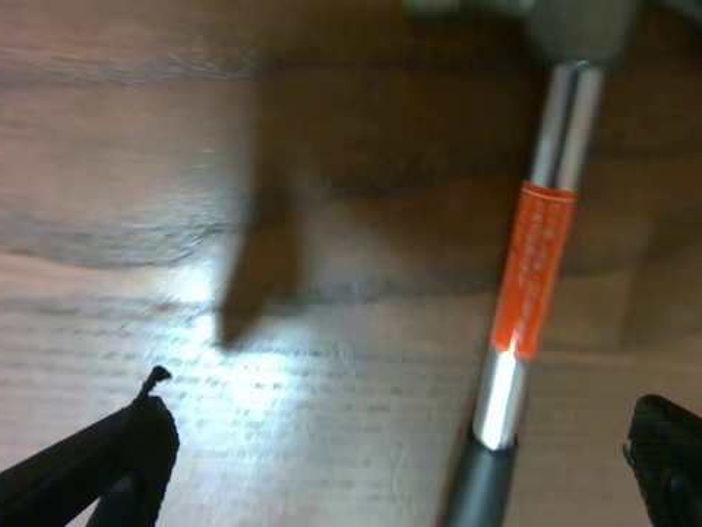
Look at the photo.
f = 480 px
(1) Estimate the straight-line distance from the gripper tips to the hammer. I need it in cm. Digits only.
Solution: 7.9
